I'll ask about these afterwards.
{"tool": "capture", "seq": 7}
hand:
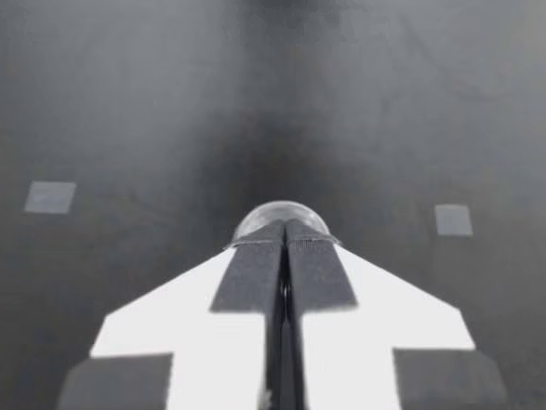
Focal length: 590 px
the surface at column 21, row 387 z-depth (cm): 27
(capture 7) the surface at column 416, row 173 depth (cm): 33
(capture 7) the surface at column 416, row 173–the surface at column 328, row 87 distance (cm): 8
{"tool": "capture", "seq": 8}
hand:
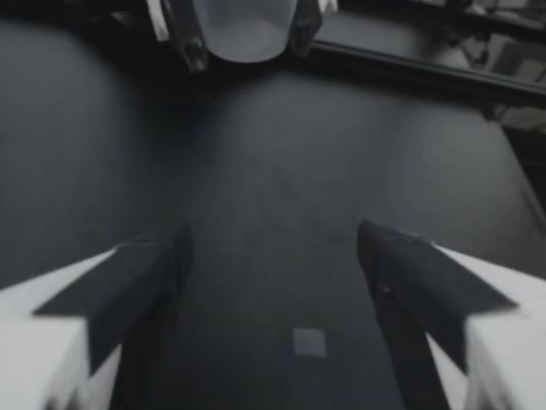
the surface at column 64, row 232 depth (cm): 36
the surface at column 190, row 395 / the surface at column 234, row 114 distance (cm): 25
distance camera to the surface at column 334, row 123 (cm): 50
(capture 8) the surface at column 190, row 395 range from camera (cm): 30
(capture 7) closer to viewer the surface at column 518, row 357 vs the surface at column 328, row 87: surface at column 518, row 357
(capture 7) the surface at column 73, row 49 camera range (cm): 36
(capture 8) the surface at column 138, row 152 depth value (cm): 42
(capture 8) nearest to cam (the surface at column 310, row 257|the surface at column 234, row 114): surface at column 310, row 257
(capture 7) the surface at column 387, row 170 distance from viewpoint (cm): 33
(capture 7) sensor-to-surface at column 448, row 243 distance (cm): 31
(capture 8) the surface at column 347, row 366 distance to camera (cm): 33
